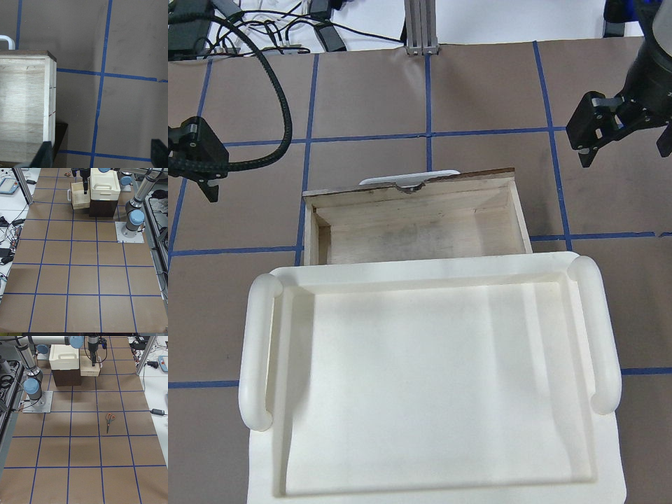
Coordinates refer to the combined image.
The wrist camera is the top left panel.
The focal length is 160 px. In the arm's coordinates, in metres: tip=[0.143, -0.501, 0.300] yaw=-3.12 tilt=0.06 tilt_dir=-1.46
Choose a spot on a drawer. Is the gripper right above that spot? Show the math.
Drawer: at (10, 104)
Spot straight below the gripper: (94, 99)
Gap right in the image: about -0.181 m
Gap up in the image: about 0.011 m (as if seen from straight overhead; perspective puts the point's pixel below the landing spot)
Image right, in the arm's axes = (cos(yaw), sin(yaw)) = (cos(-3.12), sin(-3.12)) = (-1.000, -0.022)
Image up, in the arm's axes = (-sin(yaw), cos(yaw)) = (0.022, -1.000)
Move = gap right * image right + gap up * image up = -0.181 * (-1.000, -0.022) + 0.011 * (0.022, -1.000) = (0.181, -0.007) m
New position = tip + move = (0.143, -0.501) + (0.181, -0.007) = (0.324, -0.508) m
Distance to move = sqrt(0.181^2 + (-0.007)^2) = 0.181 m
Lined up (within 0.02 m)? 0.181 >= 0.02, so no
